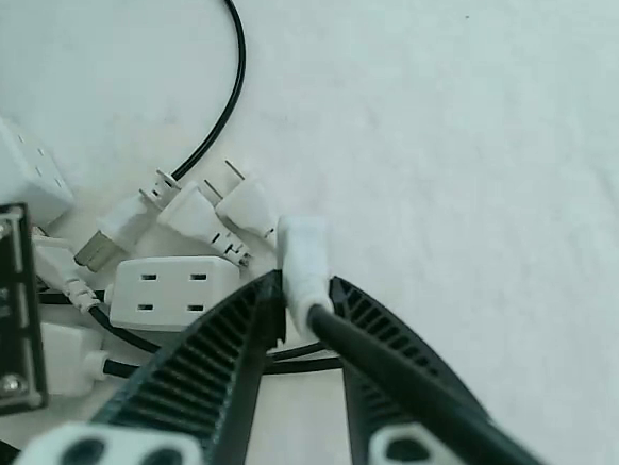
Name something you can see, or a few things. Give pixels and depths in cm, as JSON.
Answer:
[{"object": "white outlet block", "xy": [173, 291], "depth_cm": 18.8}, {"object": "white plug", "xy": [301, 247], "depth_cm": 12.9}]

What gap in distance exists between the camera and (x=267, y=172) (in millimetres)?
217

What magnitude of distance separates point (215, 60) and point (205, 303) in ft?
0.403

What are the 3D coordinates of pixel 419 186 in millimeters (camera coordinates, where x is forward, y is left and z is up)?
(203, -47, 20)

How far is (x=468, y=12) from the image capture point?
21.8 cm

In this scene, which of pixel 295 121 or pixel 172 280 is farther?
pixel 295 121

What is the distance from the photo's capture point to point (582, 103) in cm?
20.0

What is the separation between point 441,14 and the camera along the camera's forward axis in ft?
0.723

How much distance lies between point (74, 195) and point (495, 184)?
19.1cm

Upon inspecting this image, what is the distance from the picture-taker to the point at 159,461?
7.3cm

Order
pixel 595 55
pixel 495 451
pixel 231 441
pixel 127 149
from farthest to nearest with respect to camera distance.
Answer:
pixel 127 149, pixel 595 55, pixel 231 441, pixel 495 451

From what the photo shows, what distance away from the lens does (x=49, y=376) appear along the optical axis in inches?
7.73

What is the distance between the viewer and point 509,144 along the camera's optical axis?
201 millimetres

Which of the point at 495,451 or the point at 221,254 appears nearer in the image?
the point at 495,451

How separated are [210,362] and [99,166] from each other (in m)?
0.169

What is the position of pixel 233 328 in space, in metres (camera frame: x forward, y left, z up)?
(0.108, 0.017, -0.021)

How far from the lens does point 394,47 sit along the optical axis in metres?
0.221

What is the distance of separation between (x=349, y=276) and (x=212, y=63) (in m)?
0.124
